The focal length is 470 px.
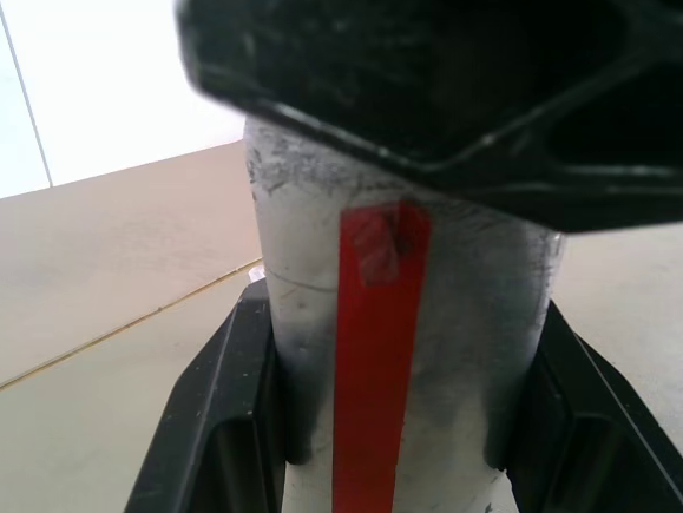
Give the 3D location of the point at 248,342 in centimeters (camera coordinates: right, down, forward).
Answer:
(-1.4, 1.3, 6.8)

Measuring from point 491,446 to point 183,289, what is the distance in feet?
0.987

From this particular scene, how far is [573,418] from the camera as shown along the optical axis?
0.059 metres

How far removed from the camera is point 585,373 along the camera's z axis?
64mm

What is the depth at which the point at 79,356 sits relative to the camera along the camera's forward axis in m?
0.266

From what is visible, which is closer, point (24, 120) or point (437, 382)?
point (437, 382)

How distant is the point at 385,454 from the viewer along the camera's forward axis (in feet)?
0.214

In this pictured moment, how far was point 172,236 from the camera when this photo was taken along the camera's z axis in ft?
1.421

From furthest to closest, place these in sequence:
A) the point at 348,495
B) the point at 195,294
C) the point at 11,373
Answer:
the point at 195,294 > the point at 11,373 > the point at 348,495

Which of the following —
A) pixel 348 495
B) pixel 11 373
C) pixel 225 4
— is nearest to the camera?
pixel 225 4

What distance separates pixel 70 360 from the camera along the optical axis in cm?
26.2

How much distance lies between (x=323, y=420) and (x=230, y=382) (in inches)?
0.58

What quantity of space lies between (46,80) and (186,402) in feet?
2.249

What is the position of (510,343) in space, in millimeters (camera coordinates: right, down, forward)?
(22, 11, 61)

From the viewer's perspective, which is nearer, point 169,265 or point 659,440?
point 659,440

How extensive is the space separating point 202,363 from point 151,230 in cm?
41.7

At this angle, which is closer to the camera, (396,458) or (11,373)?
(396,458)

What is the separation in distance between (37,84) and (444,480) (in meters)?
0.699

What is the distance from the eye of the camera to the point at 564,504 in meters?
0.063

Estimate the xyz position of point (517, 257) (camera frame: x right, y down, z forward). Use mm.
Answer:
(21, 0, 56)

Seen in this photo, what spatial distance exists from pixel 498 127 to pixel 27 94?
693mm

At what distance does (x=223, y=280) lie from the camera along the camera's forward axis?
0.350 metres

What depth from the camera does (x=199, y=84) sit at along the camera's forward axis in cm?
5.1
